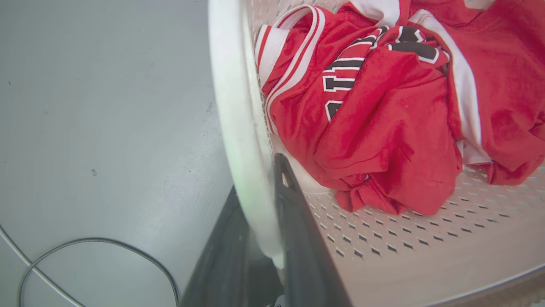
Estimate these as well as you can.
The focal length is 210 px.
> Tell me how far into the scene the crumpled red garment located at <383, 128> sits, measured from the camera.
197mm
> Tell me if the spot at <114, 163> is beyond 600mm from the camera.
Nope
> Guess how far the spot at <85, 189> is from the lens.
262mm
> camera to the spot at <122, 230> distance pls
271mm
> Range to the spot at <341, 137>?
205mm
> From where the camera sits, does the spot at <341, 40> lie nearer than the spot at <166, 186>?
Yep
